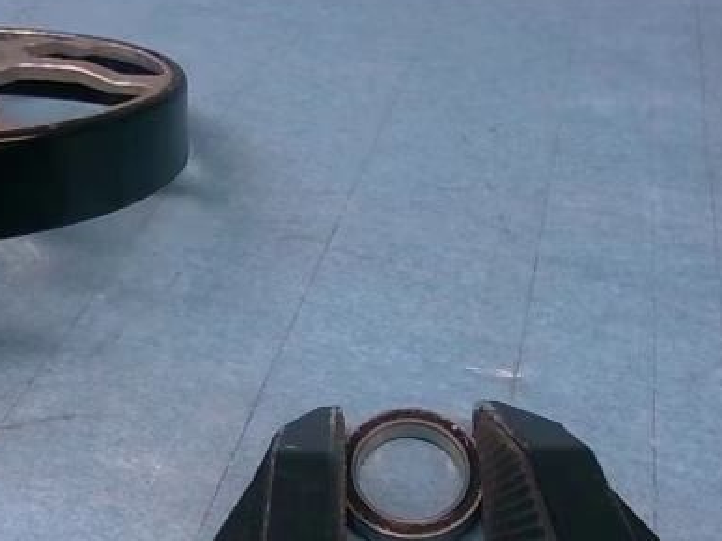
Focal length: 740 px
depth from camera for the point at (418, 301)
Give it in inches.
The camera is 5.4 inches from the point at (418, 301).
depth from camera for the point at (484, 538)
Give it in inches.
The camera is 3.8 inches from the point at (484, 538).
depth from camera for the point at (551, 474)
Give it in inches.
The camera is 3.0 inches from the point at (551, 474).
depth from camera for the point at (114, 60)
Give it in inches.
The camera is 6.2 inches from the point at (114, 60).
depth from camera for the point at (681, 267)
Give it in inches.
The camera is 5.7 inches from the point at (681, 267).
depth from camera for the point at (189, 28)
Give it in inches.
The camera is 8.6 inches from the point at (189, 28).
